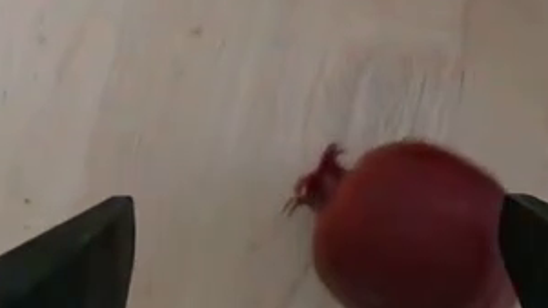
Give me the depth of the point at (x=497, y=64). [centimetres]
The camera is 16cm from the point at (x=497, y=64).
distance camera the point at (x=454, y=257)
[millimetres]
The depth is 117mm.
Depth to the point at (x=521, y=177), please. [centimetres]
Depth: 16cm.
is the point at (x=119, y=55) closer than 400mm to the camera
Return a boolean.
true
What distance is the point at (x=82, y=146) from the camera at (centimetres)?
Depth: 16cm.
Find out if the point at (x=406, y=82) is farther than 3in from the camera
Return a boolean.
true
